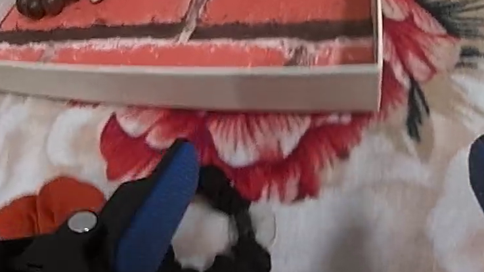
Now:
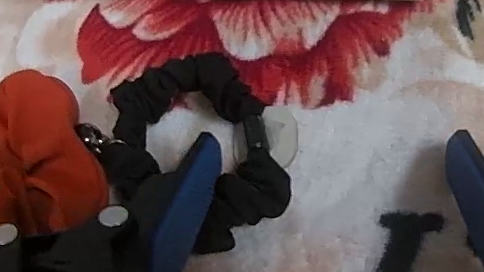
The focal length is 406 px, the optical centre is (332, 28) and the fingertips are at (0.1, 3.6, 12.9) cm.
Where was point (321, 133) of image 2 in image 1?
[295, 222]
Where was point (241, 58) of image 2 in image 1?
[232, 165]
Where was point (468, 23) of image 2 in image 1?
[416, 127]
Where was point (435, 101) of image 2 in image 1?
[384, 197]
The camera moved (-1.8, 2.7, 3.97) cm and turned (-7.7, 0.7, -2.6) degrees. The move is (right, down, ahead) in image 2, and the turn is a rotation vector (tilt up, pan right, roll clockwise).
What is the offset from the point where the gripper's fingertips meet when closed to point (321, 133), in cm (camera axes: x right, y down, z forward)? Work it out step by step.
Same point in image 1: (295, 222)
Lens distortion: too large to triangulate
Depth ≈ 13.2 cm
Right of the camera = (x - centre x) · depth / focal length = (321 - 332) · 13.2 / 406 = -0.4 cm
Down from the camera = (y - centre y) · depth / focal length = (133 - 28) · 13.2 / 406 = 3.4 cm
From the fingertips = (right, down, depth) - fingertips = (-0.4, 3.4, 13.2) - (0.1, 3.6, 12.9) = (-0.5, -0.2, 0.3) cm
Between the fingers? yes
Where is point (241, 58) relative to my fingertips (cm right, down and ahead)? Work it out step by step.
Same point in image 1: (232, 165)
Lens distortion: too large to triangulate
Depth ≈ 15.2 cm
Right of the camera = (x - centre x) · depth / focal length = (241 - 332) · 15.2 / 406 = -3.4 cm
Down from the camera = (y - centre y) · depth / focal length = (58 - 28) · 15.2 / 406 = 1.1 cm
From the fingertips = (right, down, depth) - fingertips = (-3.4, 1.1, 15.2) - (0.1, 3.6, 12.9) = (-3.5, -2.5, 2.3) cm
Between the fingers? no
